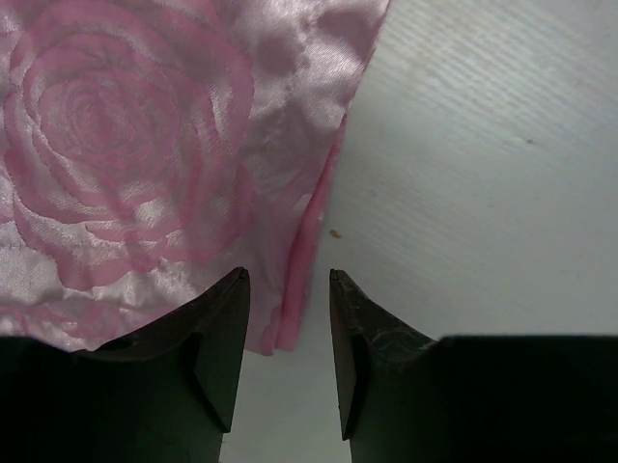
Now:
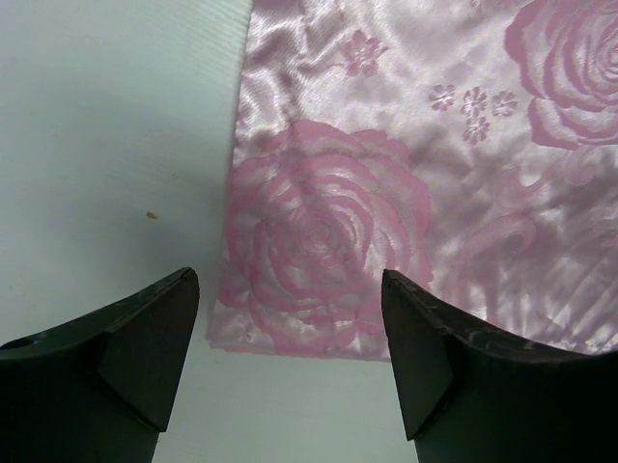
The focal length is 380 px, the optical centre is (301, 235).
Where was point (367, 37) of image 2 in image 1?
out of view
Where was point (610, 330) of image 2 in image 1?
out of view
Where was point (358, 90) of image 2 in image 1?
out of view
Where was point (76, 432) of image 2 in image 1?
on the gripper
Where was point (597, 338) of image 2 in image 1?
out of view
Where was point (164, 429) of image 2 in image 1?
on the gripper
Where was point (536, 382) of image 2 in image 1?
on the gripper
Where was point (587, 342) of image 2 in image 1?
out of view
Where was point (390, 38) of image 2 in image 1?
out of view
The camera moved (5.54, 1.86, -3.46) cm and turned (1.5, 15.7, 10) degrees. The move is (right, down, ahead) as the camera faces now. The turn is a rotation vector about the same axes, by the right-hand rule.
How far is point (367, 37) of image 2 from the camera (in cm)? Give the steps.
Match in image 1: out of view, so can't triangulate
Depth ≈ 21.8 cm
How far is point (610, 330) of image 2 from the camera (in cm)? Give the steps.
Match in image 1: out of view, so can't triangulate
Depth ≈ 31.6 cm
